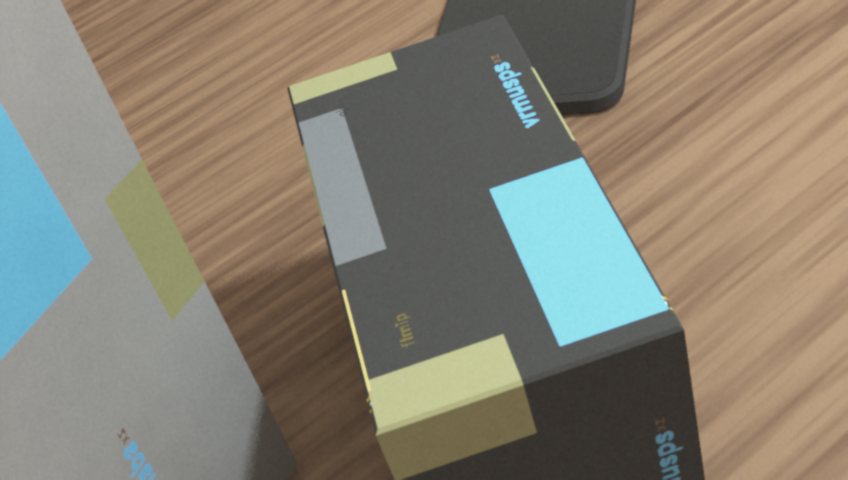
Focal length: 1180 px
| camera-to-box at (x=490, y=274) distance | 25.0 centimeters |
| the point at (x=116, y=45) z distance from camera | 51.0 centimeters |
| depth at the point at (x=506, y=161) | 27.6 centimeters |
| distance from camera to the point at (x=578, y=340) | 23.0 centimeters |
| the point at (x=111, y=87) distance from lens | 48.5 centimeters |
